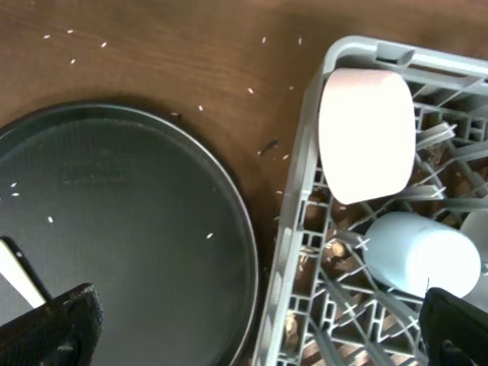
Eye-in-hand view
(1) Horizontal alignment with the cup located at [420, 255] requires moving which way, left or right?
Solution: With respect to the fingers, the cup located at [420, 255] is located on the right.
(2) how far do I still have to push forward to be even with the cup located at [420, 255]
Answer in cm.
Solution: The axial distance from the jaws to the cup located at [420, 255] is 14 cm.
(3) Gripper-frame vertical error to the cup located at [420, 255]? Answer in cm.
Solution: The up/down move of the end effector in its own frame that lines it up with the cup located at [420, 255] is 8 cm down.
